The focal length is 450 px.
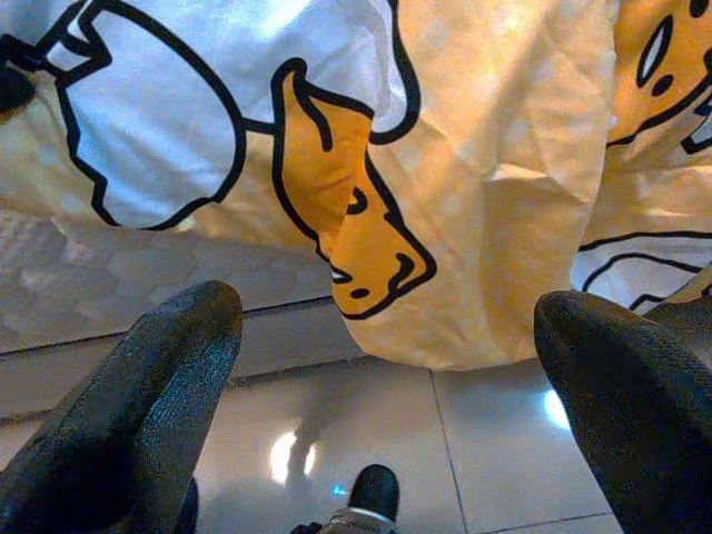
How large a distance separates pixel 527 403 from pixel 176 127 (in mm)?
606

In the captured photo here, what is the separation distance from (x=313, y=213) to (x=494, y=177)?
0.115 m

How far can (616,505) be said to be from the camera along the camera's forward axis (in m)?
0.076

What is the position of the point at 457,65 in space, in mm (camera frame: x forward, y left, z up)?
(192, -43, 85)

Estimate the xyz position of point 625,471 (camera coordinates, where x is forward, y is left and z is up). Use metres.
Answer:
(0.072, -0.043, -0.033)

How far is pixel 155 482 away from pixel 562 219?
231 millimetres

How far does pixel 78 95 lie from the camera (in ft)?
0.733

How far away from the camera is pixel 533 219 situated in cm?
24.3

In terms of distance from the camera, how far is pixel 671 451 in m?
0.062

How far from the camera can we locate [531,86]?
19.3cm

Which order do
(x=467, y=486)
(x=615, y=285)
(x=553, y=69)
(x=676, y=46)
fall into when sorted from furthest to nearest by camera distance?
(x=467, y=486) → (x=615, y=285) → (x=676, y=46) → (x=553, y=69)

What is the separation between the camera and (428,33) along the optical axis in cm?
19.2

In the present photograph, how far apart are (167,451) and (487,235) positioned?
0.216 meters

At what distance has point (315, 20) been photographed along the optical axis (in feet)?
0.688

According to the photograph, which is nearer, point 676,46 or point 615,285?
point 676,46

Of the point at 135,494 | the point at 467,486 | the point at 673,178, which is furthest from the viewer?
the point at 467,486

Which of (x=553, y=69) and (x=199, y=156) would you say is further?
(x=199, y=156)

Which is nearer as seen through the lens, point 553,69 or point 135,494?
point 135,494

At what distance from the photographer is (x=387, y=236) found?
25.0cm

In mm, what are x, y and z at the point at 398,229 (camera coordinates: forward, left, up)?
(244, -23, 19)

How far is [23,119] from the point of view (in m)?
0.230

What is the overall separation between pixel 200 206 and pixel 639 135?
26.5cm

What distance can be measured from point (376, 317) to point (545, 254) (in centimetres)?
11.1
